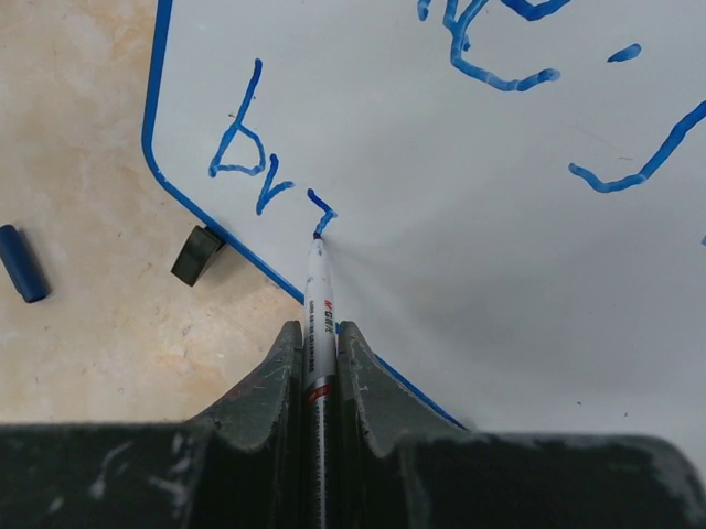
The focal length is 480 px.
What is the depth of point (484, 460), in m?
0.032
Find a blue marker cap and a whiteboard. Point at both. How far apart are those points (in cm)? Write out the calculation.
Blue marker cap: pixel (12, 248), depth: about 24.6 cm
Whiteboard: pixel (554, 175), depth: about 13.7 cm
Difference across the image: about 23.2 cm
Depth difference = 24.6 - 13.7 = 10.9 cm
Straight-line distance = sqrt(difference across the image^2 + depth difference^2) = sqrt(23.2^2 + 10.9^2) = 25.6 cm
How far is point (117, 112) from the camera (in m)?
0.259
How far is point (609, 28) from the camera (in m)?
0.112
